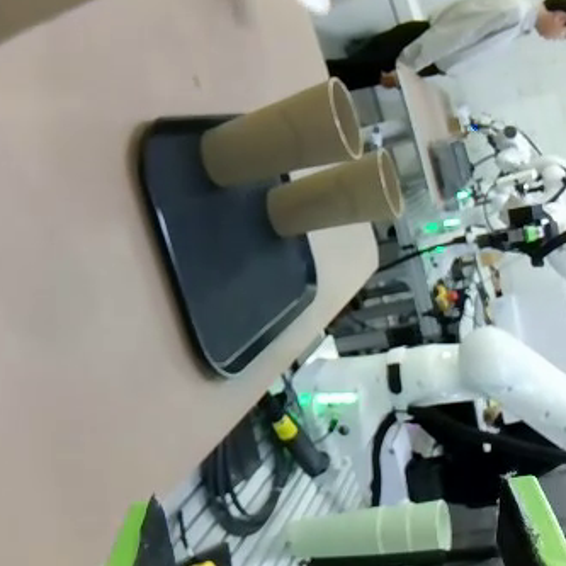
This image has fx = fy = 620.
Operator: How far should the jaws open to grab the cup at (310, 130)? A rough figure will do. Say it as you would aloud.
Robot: Seventy-two millimetres
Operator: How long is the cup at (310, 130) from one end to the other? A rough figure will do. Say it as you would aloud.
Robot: One hundred seventy-three millimetres
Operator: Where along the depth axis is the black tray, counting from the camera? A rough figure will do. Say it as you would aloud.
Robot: Six hundred eighty-one millimetres
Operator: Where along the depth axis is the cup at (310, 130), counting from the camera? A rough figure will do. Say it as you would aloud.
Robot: Five hundred ninety-three millimetres
